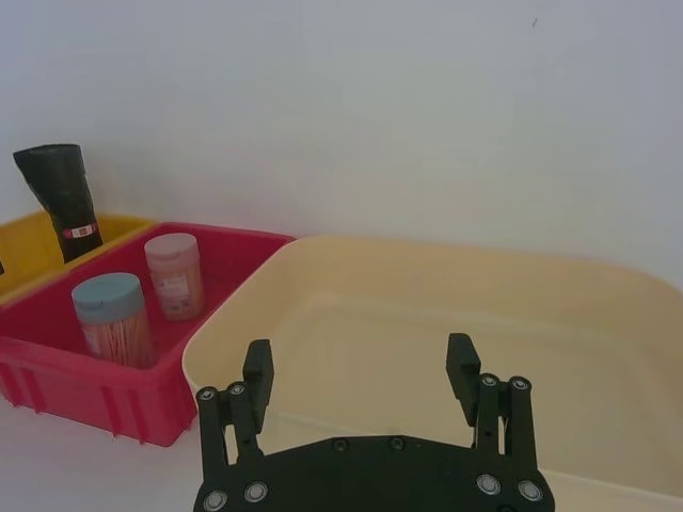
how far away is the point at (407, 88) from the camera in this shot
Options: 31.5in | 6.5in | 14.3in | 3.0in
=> 14.3in
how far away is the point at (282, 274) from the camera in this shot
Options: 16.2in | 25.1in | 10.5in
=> 16.2in
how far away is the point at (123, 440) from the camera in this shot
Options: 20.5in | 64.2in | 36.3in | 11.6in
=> 11.6in
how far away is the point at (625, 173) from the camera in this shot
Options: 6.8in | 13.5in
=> 13.5in
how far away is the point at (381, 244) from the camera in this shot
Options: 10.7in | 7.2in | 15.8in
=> 15.8in
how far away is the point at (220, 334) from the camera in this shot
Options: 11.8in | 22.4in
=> 11.8in
